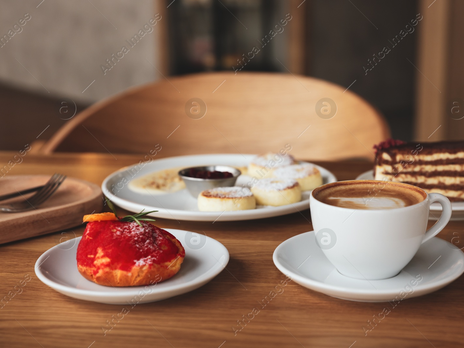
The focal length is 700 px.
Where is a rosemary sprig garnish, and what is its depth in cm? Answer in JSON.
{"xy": [131, 217], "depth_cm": 57.9}
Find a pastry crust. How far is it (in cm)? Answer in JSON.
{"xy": [127, 274], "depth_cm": 53.6}
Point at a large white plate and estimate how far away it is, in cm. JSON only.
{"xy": [185, 200], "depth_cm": 79.3}
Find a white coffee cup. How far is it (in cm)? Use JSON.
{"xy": [375, 232], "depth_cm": 54.4}
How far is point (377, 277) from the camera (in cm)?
56.3
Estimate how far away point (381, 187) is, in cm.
59.4
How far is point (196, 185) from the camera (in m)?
0.797
